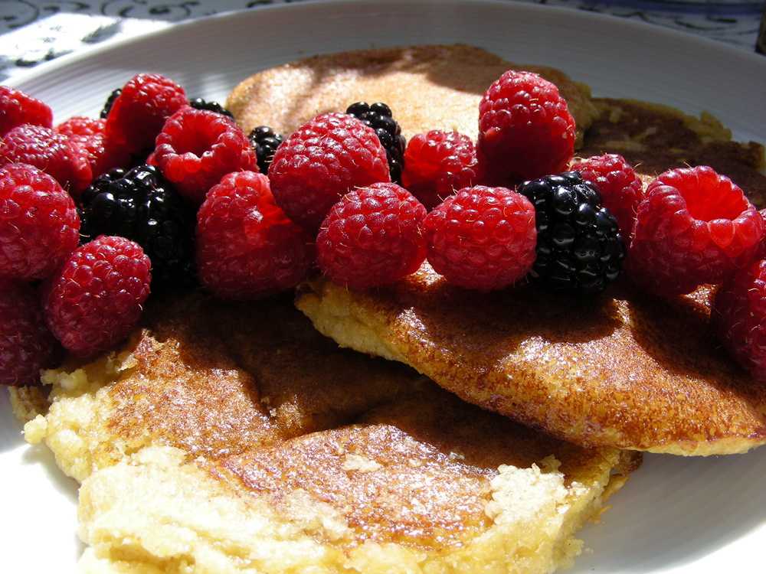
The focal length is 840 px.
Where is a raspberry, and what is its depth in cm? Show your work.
Pixel: (248, 240)
Endpoints: (220, 182), (276, 294)
Size in pixels = √((276 - 220)² + (294 - 182)²) = 125 px
Actual size ≈ 2.3 cm
Depth = focal length × actual size / size in pixels = 840 × 2.3 / 125 = 15.5 cm
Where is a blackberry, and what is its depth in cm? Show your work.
Pixel: (574, 234)
Endpoints: (552, 176), (594, 292)
Size in pixels = √((594 - 552)² + (292 - 176)²) = 123 px
Actual size ≈ 2.0 cm
Depth = focal length × actual size / size in pixels = 840 × 2.0 / 123 = 13.7 cm
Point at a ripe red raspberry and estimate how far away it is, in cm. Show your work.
Pixel: (691, 232)
Endpoints: (633, 278), (741, 192)
Size in pixels = √((741 - 633)² + (278 - 192)²) = 138 px
Actual size ≈ 2.3 cm
Depth = focal length × actual size / size in pixels = 840 × 2.3 / 138 = 14.0 cm
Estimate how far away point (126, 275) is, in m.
0.15
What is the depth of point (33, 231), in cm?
14.4
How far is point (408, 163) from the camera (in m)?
0.17
